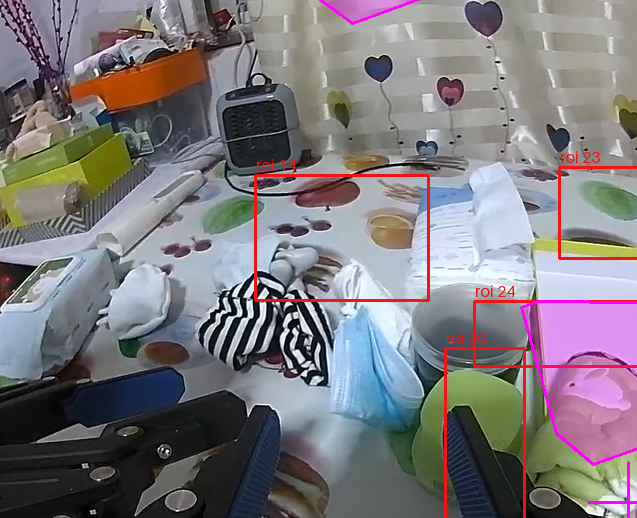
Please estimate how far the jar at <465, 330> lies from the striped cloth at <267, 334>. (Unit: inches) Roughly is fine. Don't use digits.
five inches

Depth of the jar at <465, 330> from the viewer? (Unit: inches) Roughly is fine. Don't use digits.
nine inches

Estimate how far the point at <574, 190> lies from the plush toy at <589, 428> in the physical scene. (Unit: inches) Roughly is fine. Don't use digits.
sixteen inches

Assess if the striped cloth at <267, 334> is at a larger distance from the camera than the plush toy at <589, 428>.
yes

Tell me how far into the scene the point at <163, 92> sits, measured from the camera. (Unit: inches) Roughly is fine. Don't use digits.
twenty-nine inches

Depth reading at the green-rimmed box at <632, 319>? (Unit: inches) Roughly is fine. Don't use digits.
eleven inches

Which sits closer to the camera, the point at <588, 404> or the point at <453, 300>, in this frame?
the point at <588, 404>

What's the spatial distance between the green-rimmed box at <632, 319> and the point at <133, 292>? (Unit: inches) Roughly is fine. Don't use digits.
seventeen inches

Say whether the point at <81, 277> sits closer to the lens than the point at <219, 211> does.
yes

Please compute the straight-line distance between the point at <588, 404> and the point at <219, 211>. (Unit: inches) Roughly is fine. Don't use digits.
nineteen inches

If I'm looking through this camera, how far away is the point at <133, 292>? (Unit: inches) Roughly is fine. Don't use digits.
fourteen inches

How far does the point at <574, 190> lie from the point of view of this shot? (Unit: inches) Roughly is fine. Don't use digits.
eighteen inches

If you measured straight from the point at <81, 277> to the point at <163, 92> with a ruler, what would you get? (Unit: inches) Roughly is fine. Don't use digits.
twenty inches

